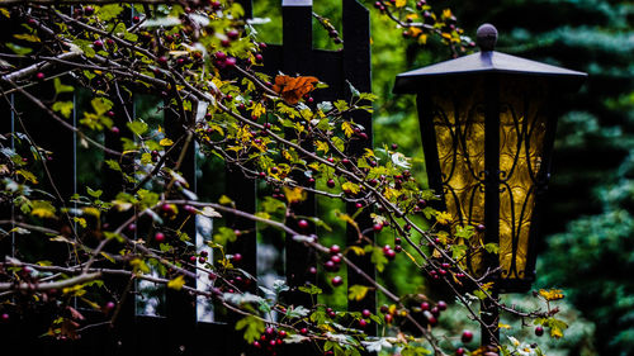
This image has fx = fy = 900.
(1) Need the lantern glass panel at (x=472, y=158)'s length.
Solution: 0.30 m.
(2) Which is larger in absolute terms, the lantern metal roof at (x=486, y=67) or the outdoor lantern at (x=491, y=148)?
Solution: The outdoor lantern.
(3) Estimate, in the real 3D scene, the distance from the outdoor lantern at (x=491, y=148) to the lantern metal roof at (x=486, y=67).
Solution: 0.12 m.
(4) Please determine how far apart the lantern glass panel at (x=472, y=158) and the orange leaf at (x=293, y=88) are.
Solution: 0.30 m.
